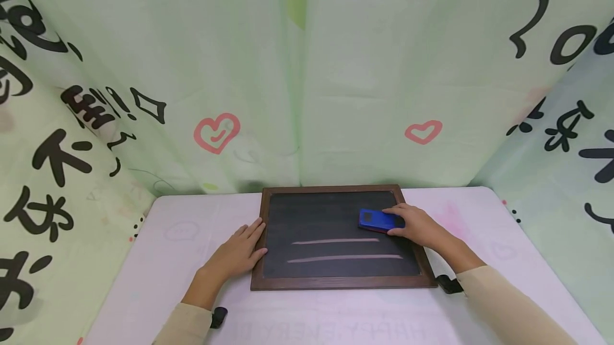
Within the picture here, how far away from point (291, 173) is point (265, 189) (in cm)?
9.5

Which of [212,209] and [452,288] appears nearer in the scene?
[452,288]

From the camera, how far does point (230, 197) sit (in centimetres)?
68.6

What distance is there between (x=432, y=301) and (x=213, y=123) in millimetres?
640

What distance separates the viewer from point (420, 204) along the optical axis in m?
0.664

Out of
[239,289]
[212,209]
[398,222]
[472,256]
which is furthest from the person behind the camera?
[212,209]

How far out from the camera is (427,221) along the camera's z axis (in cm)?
49.6

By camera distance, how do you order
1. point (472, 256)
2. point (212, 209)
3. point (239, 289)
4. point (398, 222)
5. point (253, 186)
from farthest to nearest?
point (253, 186), point (212, 209), point (398, 222), point (239, 289), point (472, 256)

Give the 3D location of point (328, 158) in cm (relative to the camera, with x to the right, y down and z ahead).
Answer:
(7.8, -3.9, 62.5)

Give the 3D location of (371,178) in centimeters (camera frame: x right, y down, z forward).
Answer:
(21.5, 2.1, 69.2)

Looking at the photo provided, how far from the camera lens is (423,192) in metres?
0.713

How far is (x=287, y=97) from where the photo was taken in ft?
1.607

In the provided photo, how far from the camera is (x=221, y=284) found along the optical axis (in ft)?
1.449

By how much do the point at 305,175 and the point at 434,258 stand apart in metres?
0.383

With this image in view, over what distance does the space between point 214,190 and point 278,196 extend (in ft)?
0.665

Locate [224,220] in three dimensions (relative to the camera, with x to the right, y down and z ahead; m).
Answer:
(-0.204, 0.148, 0.642)

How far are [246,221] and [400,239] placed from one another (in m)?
0.397

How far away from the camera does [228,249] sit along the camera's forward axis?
50.8cm

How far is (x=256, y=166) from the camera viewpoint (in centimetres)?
67.7

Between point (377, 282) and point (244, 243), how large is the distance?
1.013 ft

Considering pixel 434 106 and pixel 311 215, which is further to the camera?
pixel 311 215

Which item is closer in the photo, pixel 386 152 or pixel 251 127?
pixel 251 127

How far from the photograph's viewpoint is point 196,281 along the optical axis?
438mm
